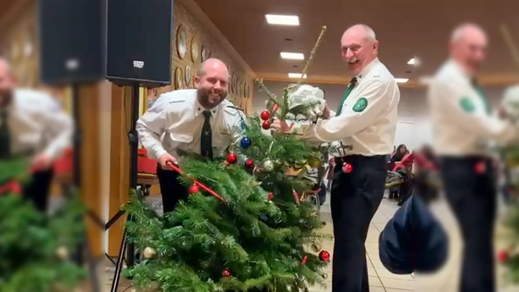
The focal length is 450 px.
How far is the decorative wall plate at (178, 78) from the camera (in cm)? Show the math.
Opposite edges: (177, 66), (176, 89)
Actual size ~ 19.4 cm
Size in the image = sqrt((177 - 176)**2 + (89 - 66)**2) = 23 px
Depth = focal length * actual size / size in the image = 450 * 19.4 / 23 = 379.6 cm
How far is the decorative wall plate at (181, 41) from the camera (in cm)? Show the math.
Opposite edges: (181, 24), (181, 58)
Actual size ~ 29.3 cm
Size in the image = 58 - 24 = 34 px
Depth = focal length * actual size / size in the image = 450 * 29.3 / 34 = 387.8 cm
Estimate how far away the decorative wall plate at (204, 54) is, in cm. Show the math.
Opposite edges: (203, 45), (203, 61)
Actual size ~ 16.2 cm
Size in the image = 61 - 45 = 16 px
Depth = focal length * actual size / size in the image = 450 * 16.2 / 16 = 455.6 cm
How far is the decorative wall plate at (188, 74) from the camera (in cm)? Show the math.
Opposite edges: (187, 65), (187, 87)
Actual size ~ 20.1 cm
Size in the image = 87 - 65 = 22 px
Depth = focal length * actual size / size in the image = 450 * 20.1 / 22 = 411.1 cm
